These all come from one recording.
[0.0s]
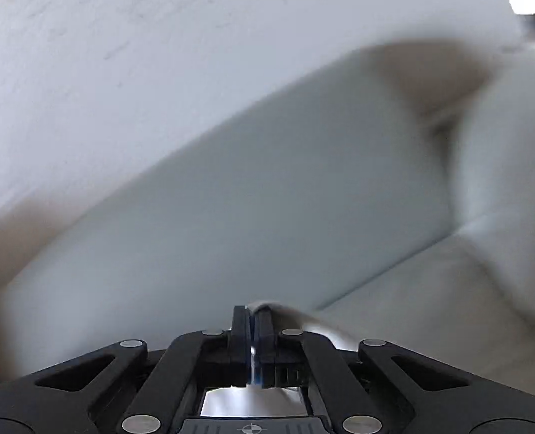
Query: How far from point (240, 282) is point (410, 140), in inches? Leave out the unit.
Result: 10.2
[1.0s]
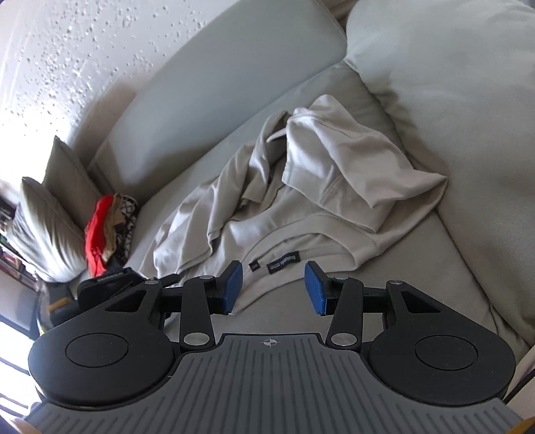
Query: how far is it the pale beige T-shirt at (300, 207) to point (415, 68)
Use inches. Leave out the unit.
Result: 7.4
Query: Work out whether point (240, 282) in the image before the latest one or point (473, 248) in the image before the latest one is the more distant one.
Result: point (240, 282) in the image before the latest one
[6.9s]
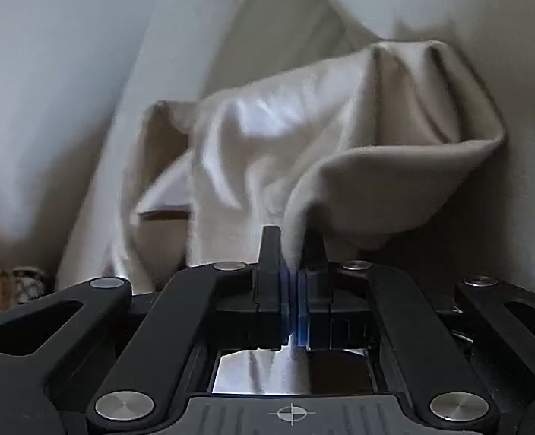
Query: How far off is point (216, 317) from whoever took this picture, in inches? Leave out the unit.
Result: 3.7
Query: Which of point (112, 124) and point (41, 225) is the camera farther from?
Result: point (41, 225)
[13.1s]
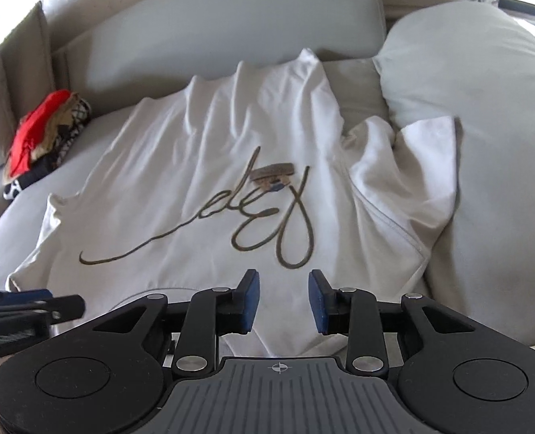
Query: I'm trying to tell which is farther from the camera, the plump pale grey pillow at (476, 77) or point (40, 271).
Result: point (40, 271)
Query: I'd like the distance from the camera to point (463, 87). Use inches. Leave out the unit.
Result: 9.5
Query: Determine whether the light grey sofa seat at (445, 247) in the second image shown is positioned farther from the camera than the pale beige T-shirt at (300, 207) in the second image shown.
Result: no
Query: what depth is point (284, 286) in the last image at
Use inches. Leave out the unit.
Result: 7.4
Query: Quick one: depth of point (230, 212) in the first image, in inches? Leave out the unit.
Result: 17.1
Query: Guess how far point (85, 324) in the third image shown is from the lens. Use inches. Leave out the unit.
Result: 3.1
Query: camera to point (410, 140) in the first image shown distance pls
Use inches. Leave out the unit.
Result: 15.4
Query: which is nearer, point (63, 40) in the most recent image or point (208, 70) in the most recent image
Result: point (208, 70) in the most recent image
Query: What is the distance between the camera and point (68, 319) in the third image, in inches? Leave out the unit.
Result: 3.3
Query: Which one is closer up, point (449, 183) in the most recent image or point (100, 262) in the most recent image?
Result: point (449, 183) in the most recent image
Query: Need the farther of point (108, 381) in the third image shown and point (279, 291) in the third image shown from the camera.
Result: point (279, 291) in the third image shown
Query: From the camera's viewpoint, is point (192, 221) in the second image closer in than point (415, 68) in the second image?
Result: no
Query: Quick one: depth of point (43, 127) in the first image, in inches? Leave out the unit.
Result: 20.4
